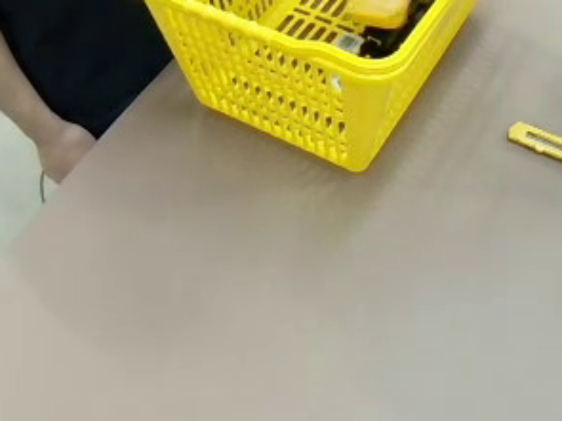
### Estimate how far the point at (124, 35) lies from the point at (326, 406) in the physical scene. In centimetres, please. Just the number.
51.4

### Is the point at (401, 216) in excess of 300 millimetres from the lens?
Yes.

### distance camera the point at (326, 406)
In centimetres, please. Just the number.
53.1

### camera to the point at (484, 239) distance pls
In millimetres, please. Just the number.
597

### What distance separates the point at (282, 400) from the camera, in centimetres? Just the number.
53.6

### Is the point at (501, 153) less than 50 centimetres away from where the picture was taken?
No.

